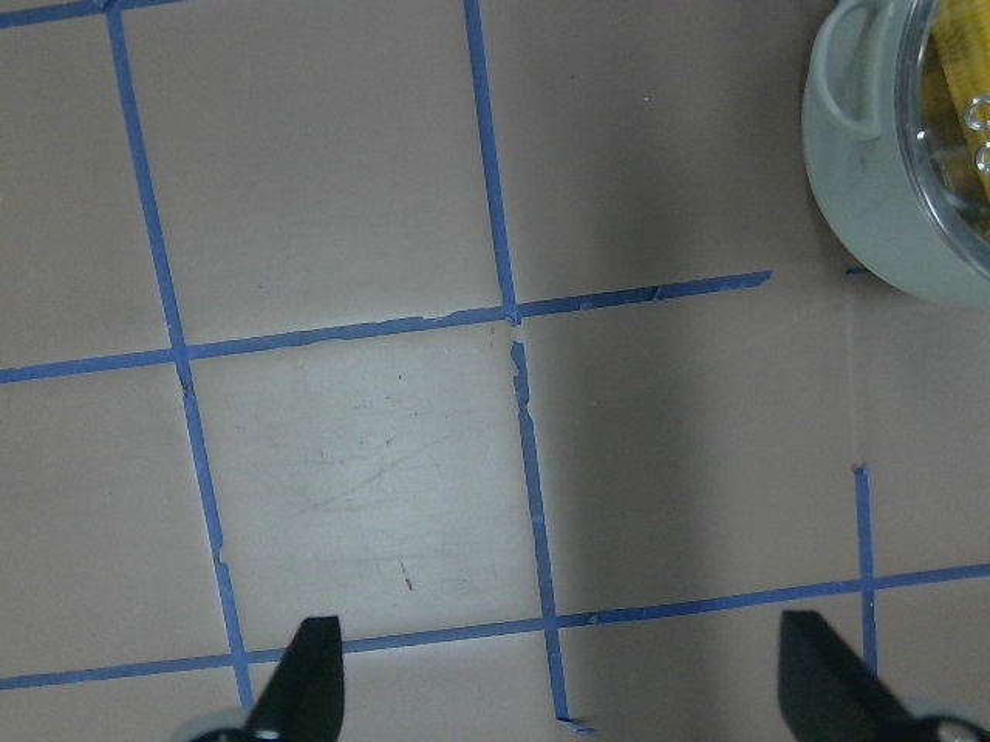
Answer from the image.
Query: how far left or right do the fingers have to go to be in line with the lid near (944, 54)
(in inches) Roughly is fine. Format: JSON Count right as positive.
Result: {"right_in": 10}
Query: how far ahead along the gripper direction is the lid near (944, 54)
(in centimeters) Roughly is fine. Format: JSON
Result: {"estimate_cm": 28}
